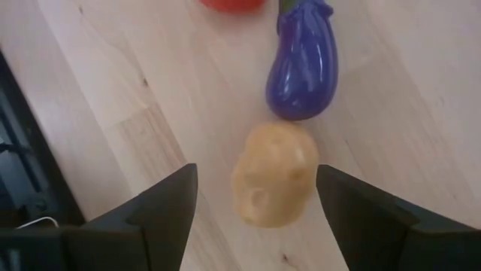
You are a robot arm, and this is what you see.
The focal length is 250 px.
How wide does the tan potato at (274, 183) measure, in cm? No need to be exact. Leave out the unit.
4
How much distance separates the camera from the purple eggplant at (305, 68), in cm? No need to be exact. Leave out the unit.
11
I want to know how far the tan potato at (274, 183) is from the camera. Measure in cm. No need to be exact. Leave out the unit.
12
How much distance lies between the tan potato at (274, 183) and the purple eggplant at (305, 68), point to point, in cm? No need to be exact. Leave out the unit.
5
